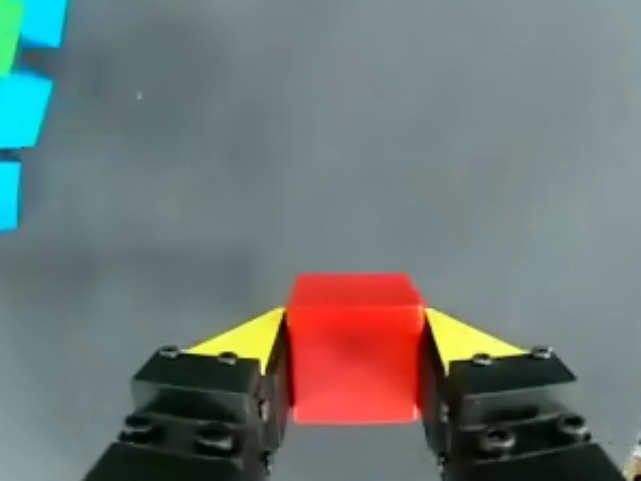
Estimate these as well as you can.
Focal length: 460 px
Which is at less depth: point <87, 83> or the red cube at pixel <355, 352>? red cube at pixel <355, 352>
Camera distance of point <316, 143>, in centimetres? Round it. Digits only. 16
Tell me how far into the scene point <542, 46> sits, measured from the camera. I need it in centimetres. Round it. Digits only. 15
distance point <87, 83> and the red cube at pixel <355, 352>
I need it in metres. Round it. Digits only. 0.15
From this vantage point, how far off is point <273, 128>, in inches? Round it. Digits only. 6
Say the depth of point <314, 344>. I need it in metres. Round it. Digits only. 0.10
